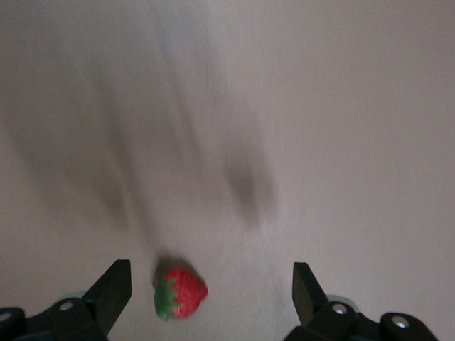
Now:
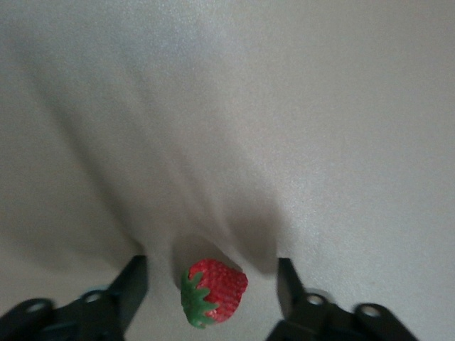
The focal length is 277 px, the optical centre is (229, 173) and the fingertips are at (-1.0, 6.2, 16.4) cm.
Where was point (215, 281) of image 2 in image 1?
[184, 288]
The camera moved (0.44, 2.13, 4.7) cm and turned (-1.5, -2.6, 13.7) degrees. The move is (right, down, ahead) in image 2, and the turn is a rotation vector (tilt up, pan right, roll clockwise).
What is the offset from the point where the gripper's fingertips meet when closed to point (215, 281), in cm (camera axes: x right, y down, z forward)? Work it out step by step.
In image 1: (184, 288)
Lens distortion: small
With the camera's turn undone = (184, 288) rotated by (1.5, 2.6, -13.7) degrees = (224, 285)
Disparity in x = 224 − 215 = 9 px, too small to triangulate
Depth by eye ≈ 13.7 cm
Right of the camera = (x − centre x) × depth / focal length = (215 − 229) × 13.7 / 277 = -0.7 cm
Down from the camera = (y − centre y) × depth / focal length = (281 − 173) × 13.7 / 277 = 5.3 cm
From the fingertips = (right, down, depth) − fingertips = (-0.7, 5.3, 13.7) − (-1.0, 6.2, 16.4) = (0.3, -0.9, -2.7) cm
Between the fingers? maybe
